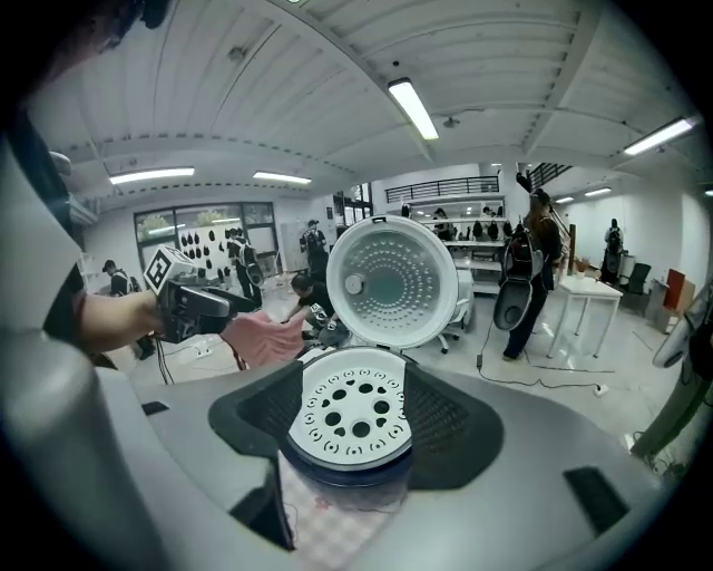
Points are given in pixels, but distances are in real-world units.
The straight-line distance between pixel column 386, row 143 and pixel column 322, row 418 is 3.57 meters.
From where the picture was taken, pixel column 404, row 250 is about 0.29 meters away.
The segment joining pixel column 247, row 216 and pixel column 404, row 250 has a length of 4.85 meters.
